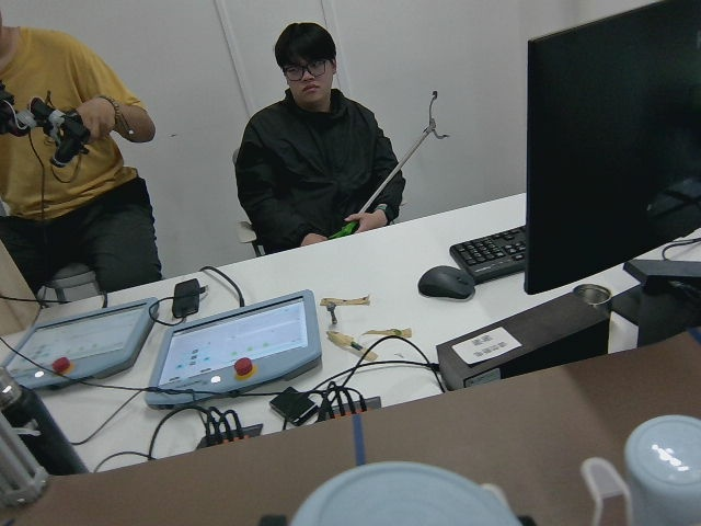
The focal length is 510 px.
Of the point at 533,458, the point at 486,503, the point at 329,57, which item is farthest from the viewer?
the point at 329,57

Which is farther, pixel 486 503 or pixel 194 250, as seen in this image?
pixel 194 250

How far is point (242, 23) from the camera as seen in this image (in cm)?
211.0

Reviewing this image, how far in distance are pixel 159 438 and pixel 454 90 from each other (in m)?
2.035

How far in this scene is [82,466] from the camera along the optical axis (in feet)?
2.285

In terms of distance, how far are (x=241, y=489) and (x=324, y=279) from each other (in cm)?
58.7

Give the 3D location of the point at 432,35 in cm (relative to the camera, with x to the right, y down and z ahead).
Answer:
(35.0, -98.6, 221.1)

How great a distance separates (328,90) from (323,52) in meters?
0.121

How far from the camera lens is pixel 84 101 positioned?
1.468 m

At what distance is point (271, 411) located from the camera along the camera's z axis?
77.1 cm

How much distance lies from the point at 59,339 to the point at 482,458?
92.3 centimetres

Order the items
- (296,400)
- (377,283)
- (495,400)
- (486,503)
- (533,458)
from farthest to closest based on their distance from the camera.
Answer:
(377,283) > (296,400) > (495,400) > (533,458) > (486,503)

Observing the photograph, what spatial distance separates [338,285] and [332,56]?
37.55 inches

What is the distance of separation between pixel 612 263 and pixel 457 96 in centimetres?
184.5

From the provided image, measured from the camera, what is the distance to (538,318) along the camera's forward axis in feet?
2.367

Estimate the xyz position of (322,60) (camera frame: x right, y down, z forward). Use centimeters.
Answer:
(-9.4, -64.7, 163.3)

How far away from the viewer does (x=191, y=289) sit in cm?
113.0

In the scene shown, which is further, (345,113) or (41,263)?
(345,113)

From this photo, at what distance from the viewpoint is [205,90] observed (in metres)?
2.214

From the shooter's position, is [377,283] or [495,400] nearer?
[495,400]

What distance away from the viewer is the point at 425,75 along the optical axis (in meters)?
2.285

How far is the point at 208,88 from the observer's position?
7.255ft

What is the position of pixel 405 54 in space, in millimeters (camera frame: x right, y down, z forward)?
(238, -914, 2234)
